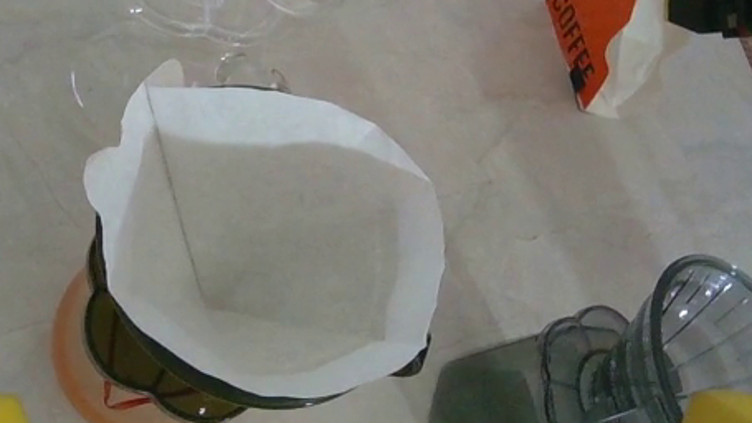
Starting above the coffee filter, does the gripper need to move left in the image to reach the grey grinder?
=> No.
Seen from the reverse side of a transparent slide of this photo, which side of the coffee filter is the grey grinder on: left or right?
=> Left.
